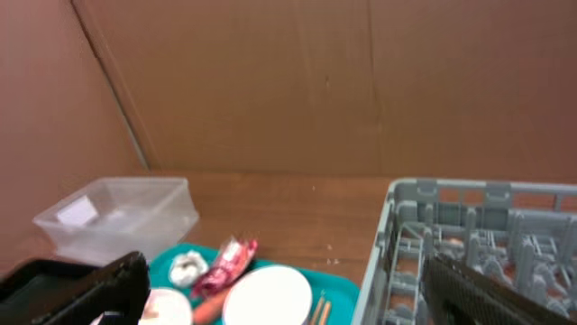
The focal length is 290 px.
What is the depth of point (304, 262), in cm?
51.1
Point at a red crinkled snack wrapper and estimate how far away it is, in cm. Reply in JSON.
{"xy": [237, 252], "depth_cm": 52.1}
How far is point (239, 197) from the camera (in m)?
0.763
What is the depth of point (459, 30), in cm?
50.6
